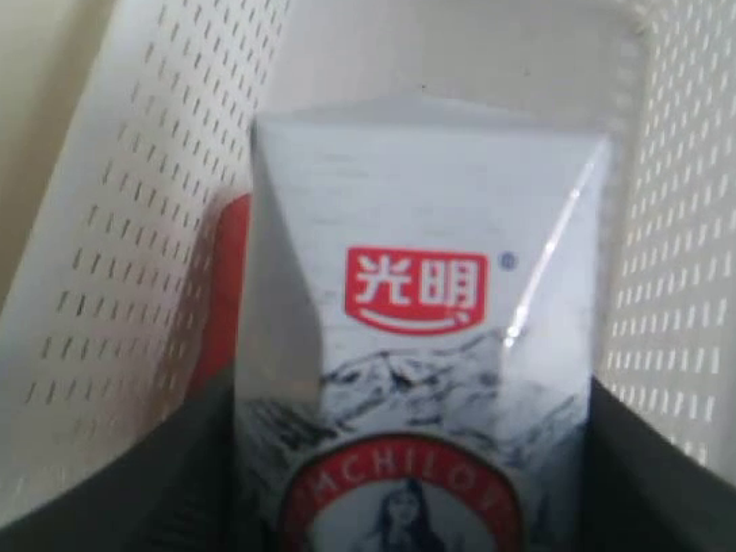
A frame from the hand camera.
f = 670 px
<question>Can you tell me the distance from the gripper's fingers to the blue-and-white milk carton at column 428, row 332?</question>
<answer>1.9 inches</answer>
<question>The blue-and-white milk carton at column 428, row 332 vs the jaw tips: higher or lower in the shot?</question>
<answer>higher</answer>
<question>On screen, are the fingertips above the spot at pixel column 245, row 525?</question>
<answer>yes</answer>
